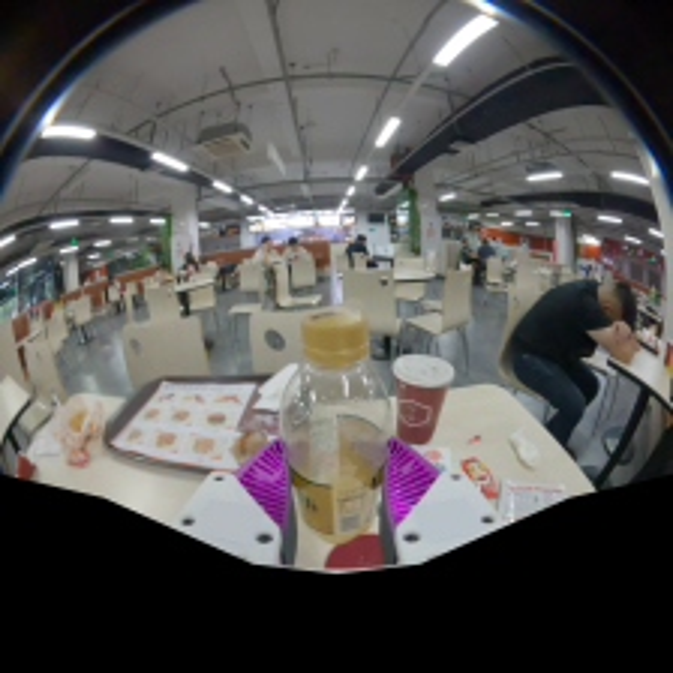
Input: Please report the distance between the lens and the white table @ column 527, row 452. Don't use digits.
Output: Twelve inches.
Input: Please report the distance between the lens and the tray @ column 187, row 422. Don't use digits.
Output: Seventeen inches.
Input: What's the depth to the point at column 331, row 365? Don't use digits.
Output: Four inches.
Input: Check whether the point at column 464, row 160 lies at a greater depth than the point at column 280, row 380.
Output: Yes.
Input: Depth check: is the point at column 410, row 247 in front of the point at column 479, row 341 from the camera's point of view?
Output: No.
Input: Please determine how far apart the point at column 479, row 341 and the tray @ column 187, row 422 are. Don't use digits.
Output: One hundred nineteen inches.
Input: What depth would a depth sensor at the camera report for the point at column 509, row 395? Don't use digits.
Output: Eighteen inches.
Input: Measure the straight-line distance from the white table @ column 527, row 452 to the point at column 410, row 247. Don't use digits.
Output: Two hundred fifty-eight inches.
